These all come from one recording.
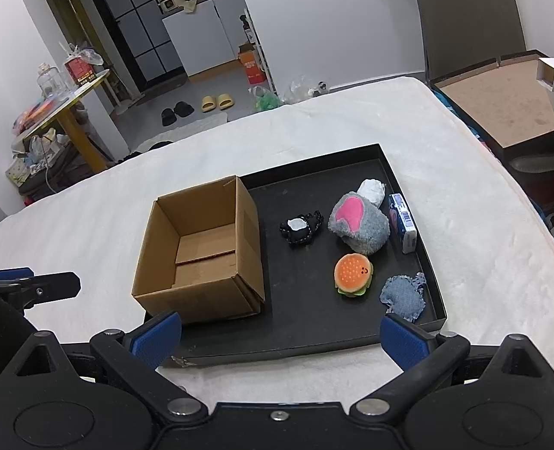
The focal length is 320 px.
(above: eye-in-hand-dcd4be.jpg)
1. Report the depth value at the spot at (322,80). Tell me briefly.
The depth is 1652 millimeters.
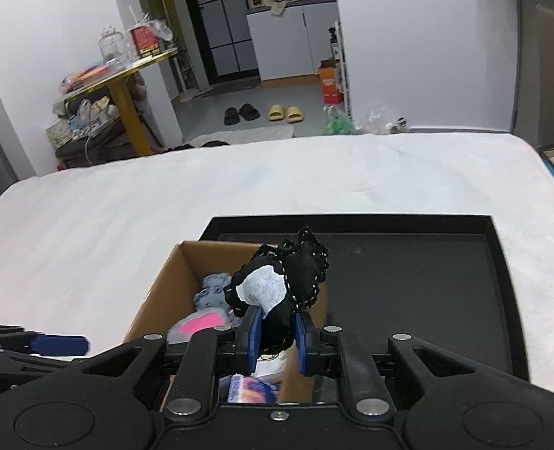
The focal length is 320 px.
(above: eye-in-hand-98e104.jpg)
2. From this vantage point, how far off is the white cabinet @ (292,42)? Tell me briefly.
Its depth is about 2333 millimeters.
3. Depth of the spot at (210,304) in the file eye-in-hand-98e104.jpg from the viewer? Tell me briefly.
Around 342 millimeters.
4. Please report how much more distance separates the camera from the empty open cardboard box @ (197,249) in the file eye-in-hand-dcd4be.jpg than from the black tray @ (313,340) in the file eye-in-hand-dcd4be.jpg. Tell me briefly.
The empty open cardboard box @ (197,249) in the file eye-in-hand-dcd4be.jpg sits 146 millimeters further back.
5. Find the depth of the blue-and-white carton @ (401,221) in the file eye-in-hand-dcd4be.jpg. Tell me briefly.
Approximately 403 millimeters.
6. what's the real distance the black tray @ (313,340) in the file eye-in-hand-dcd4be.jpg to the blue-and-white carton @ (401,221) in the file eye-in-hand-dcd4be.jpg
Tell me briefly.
They're about 192 millimeters apart.
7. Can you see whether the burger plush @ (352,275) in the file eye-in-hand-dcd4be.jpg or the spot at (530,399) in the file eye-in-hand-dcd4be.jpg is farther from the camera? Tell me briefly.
The burger plush @ (352,275) in the file eye-in-hand-dcd4be.jpg sits farther back.
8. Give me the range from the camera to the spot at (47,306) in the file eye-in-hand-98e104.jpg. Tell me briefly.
Looks like 448 millimeters.
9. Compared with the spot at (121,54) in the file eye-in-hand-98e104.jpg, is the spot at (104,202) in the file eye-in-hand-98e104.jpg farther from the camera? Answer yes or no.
no
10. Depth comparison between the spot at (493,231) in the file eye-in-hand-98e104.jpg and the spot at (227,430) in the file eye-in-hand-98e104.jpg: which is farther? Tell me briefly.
The spot at (493,231) in the file eye-in-hand-98e104.jpg is deeper.
